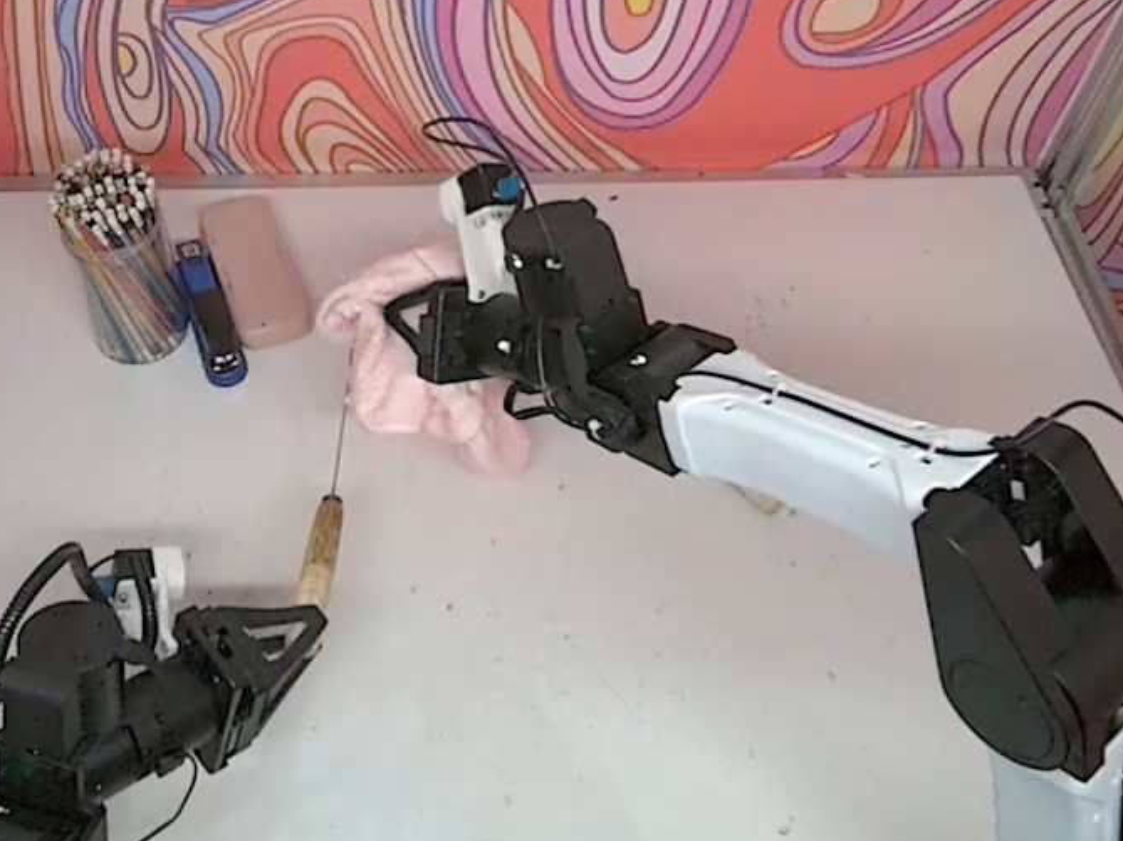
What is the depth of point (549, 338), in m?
0.733
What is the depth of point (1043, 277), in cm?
116.6
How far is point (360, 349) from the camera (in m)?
0.902
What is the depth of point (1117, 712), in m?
0.532
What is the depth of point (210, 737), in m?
0.754
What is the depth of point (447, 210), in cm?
84.8
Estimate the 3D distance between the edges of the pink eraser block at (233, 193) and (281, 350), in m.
0.193
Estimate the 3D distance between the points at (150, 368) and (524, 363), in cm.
43.1
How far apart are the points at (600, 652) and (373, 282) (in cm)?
32.5
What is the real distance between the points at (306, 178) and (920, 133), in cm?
62.4
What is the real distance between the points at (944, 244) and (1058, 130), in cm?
17.9
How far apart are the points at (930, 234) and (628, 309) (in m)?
0.601
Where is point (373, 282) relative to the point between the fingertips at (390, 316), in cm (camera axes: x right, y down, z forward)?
-1.2, -2.5, -2.1
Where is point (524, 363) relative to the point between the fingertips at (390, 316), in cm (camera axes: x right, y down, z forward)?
8.9, 2.8, -12.8
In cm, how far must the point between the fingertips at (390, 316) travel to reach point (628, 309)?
22.9
